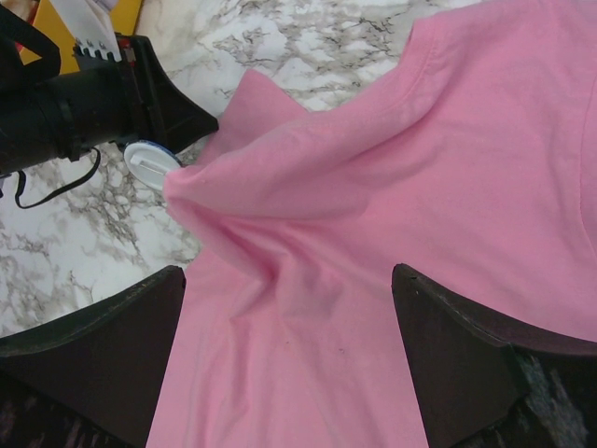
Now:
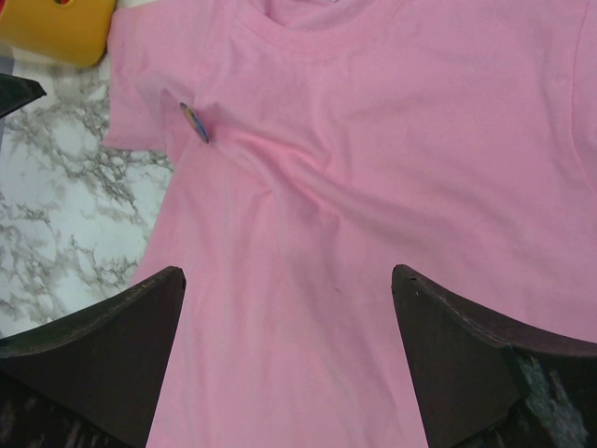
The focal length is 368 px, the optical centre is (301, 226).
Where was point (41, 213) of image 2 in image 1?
[41, 245]
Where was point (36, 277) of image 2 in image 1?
[31, 311]
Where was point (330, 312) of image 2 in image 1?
[333, 373]
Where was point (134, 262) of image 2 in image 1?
hidden
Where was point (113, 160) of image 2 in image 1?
[118, 198]
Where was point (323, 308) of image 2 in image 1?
[325, 368]
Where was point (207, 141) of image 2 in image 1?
hidden
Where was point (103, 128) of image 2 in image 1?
[109, 166]
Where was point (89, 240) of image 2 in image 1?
[87, 277]
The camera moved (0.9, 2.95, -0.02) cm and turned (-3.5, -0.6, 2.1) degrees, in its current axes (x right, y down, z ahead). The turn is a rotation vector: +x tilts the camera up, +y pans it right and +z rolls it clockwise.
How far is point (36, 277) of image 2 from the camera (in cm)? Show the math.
In image 1: (31, 311)
Lens distortion: small
With the camera's turn undone = (31, 311) rotated by (3.5, 0.6, -2.1) degrees = (43, 297)
Disparity in y = 297 − 277 = 20 px
Pixels from centre = 297 − 226 = 71 px
Depth = (focal length × move down − pixels from centre × move ahead) ÷ disparity = (368 × 2.95 − 71 × (-0.02)) ÷ 20 = (1085.6 − (-1.42)) ÷ 20 = 1087.02 ÷ 20 = 54.4 cm
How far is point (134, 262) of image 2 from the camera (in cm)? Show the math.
In image 1: hidden, so can't triangulate
Depth ≈ 43.4 cm
